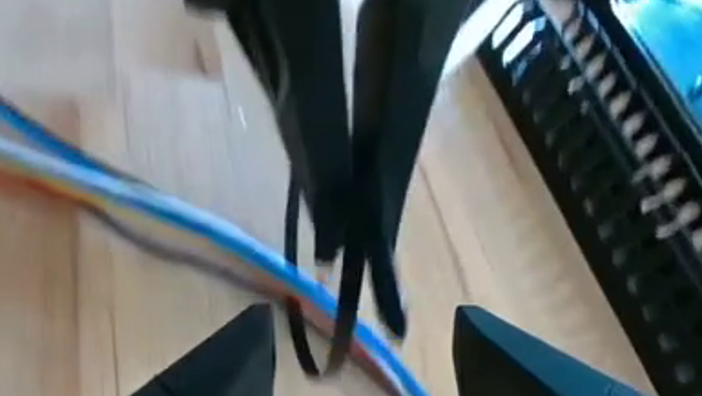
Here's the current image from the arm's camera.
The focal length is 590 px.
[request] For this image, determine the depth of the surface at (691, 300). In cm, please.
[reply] The depth is 25.8 cm.
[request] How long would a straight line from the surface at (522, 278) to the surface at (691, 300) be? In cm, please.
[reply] 7.0 cm or so.
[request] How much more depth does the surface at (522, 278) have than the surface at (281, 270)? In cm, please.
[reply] 7.2 cm, approximately.
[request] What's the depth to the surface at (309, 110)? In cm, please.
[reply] Maybe 11.4 cm.
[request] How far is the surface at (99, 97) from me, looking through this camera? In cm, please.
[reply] The camera is 20.7 cm from the surface at (99, 97).
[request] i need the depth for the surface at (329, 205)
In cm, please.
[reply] Maybe 11.7 cm.
